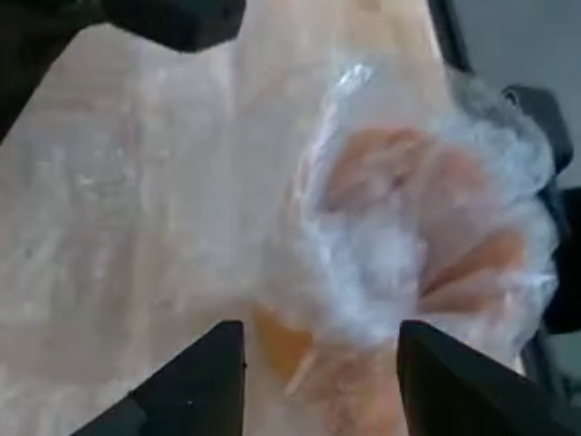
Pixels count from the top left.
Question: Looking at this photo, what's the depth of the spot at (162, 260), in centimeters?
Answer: 28.7 cm.

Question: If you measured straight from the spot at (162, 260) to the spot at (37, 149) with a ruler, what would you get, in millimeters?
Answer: They're about 89 mm apart.

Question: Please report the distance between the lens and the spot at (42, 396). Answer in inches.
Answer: About 9.6 in from the camera.

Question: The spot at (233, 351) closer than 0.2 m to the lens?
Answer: yes

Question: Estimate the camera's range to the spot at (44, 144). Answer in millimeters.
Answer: I'd estimate 303 mm.

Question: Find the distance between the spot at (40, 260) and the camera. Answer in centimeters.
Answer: About 27.2 cm from the camera.

